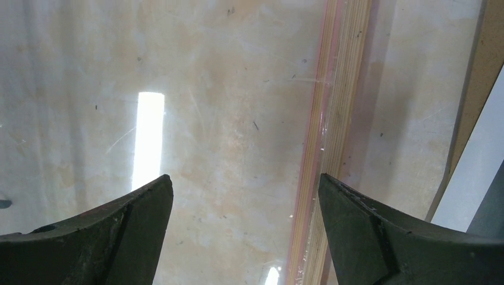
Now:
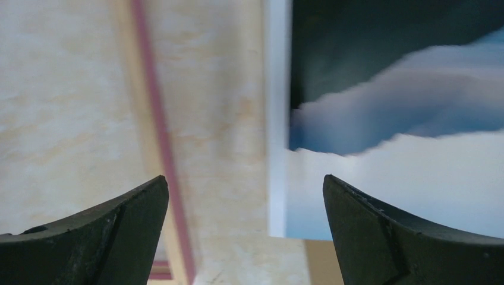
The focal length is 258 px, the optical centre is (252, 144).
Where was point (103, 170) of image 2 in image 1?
[191, 250]
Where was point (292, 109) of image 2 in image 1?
out of view
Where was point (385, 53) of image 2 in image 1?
out of view
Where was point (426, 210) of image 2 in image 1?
out of view
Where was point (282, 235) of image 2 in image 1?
out of view
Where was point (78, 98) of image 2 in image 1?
[191, 180]
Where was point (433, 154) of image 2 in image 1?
out of view
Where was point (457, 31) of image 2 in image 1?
out of view
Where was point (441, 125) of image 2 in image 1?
out of view
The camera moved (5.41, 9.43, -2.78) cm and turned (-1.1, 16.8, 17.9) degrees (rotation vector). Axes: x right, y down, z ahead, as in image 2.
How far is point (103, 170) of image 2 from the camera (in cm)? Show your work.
Match in image 1: (191, 250)
Lens distortion: small
Without the rotation = (191, 250) rotated by (1.1, -16.8, -17.9) degrees = (145, 282)
Parallax in y = 282 - 170 = 112 px
Pixels from centre = 282 - 144 = 138 px
Depth = (focal length * move down - pixels from centre * move ahead) / parallax = (258 * 9.43 - 138 * (-2.78)) / 112 = (2432.94 - (-383.64)) / 112 = 2816.58 / 112 = 25.1 cm
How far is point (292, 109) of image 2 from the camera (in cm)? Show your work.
Match in image 1: out of view, so can't triangulate
Estimated depth ~ 21.3 cm
